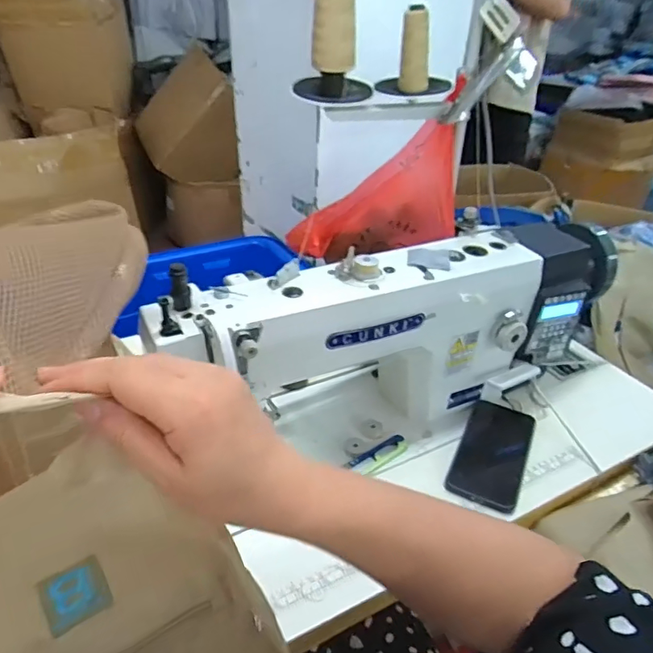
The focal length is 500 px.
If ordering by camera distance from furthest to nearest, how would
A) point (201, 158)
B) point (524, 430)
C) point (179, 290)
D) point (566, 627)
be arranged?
1. point (201, 158)
2. point (524, 430)
3. point (179, 290)
4. point (566, 627)

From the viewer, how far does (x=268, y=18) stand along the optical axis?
46.83 inches

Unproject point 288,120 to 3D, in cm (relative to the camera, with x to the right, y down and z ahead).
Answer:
(-9.3, -50.0, 124.2)

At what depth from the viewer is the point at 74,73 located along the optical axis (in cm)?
231.4

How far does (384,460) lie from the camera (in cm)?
59.4

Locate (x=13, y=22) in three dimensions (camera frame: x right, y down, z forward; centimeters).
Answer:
(-129.5, -125.2, 212.7)

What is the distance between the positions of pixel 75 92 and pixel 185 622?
8.677 feet

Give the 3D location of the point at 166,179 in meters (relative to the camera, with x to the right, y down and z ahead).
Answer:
(-0.813, -0.745, 2.577)

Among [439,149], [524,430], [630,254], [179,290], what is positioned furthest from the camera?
[630,254]

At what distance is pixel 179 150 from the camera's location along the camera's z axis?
8.054ft

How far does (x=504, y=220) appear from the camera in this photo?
129.6 centimetres

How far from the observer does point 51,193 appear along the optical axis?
1.952 m

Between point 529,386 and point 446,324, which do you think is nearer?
point 446,324

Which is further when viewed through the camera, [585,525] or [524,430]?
[524,430]

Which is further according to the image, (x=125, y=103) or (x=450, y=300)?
(x=125, y=103)

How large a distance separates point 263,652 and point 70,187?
2.094 m

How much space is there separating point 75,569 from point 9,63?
103.29 inches

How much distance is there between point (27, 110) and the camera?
7.890ft

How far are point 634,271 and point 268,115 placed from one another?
943 millimetres

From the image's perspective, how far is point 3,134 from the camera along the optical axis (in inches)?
94.55

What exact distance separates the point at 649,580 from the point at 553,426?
0.621 ft

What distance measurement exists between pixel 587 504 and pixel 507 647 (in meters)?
0.313

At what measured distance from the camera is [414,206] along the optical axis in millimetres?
891
